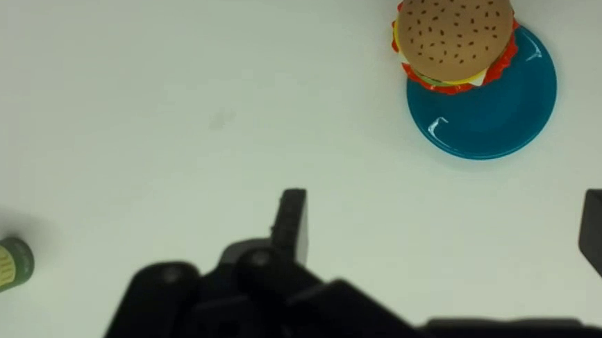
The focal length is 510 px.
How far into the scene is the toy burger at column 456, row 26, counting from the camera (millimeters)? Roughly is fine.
280
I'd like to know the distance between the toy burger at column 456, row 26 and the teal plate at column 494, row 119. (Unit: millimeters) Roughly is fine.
91
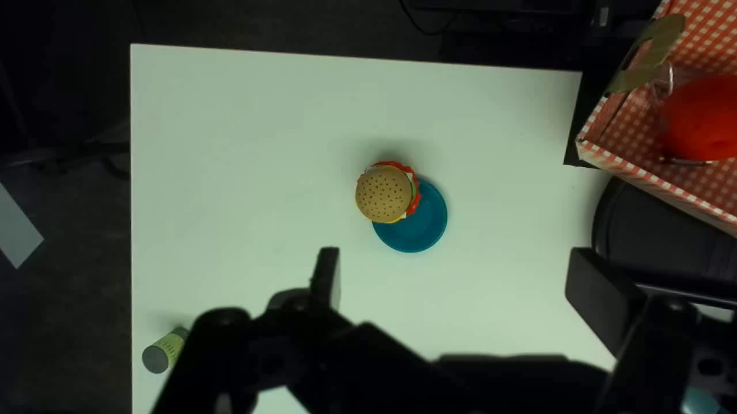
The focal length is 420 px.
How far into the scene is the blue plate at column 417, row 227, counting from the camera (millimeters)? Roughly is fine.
549
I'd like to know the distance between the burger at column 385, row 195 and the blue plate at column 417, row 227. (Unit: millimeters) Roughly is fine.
90
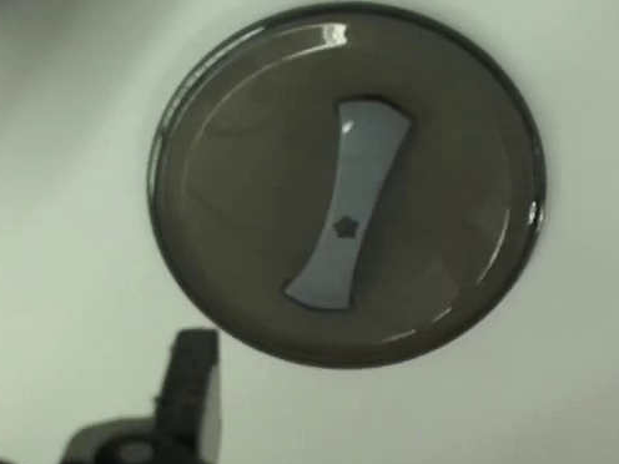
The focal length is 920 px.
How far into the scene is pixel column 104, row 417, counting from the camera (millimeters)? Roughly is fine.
299
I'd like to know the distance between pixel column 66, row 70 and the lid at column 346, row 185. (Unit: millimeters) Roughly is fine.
83
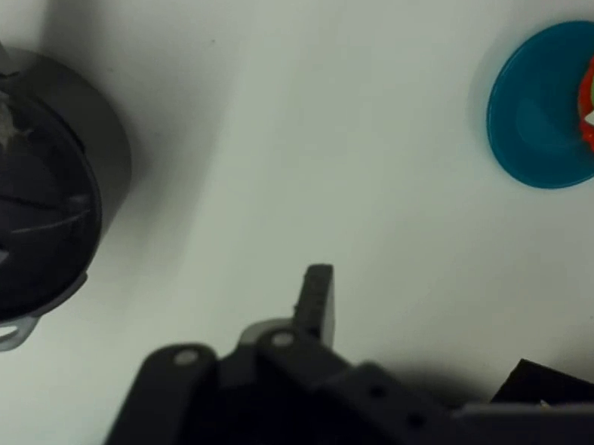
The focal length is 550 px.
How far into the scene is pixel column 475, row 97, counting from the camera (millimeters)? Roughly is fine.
312
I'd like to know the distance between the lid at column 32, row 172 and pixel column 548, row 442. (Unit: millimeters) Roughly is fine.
208
